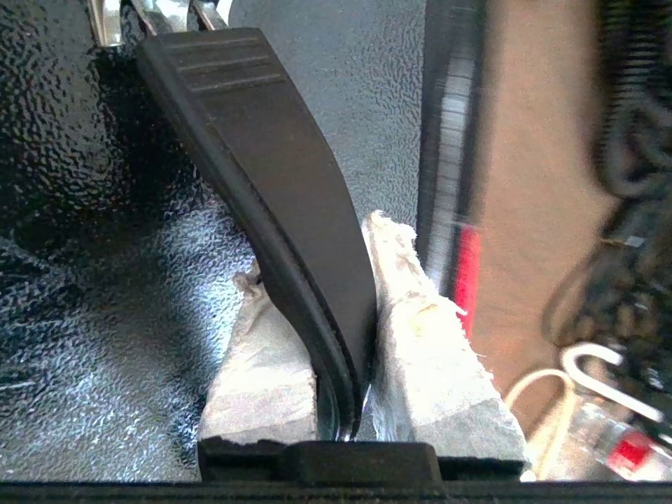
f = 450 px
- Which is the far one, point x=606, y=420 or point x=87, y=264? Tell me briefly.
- Given point x=606, y=420 and point x=87, y=264, the farther one from the lens is point x=606, y=420.
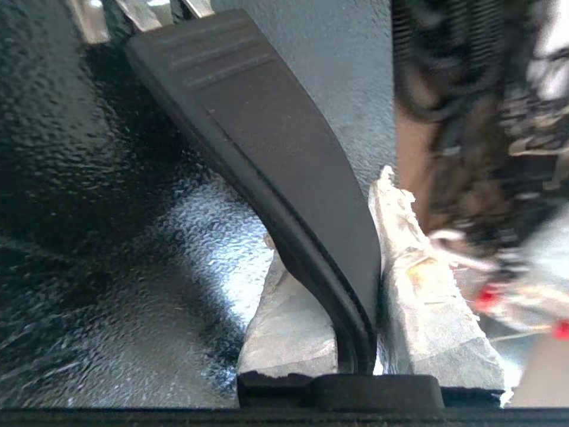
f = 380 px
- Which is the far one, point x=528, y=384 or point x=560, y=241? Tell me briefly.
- Given point x=528, y=384 and point x=560, y=241, the farther one from the lens is point x=528, y=384.
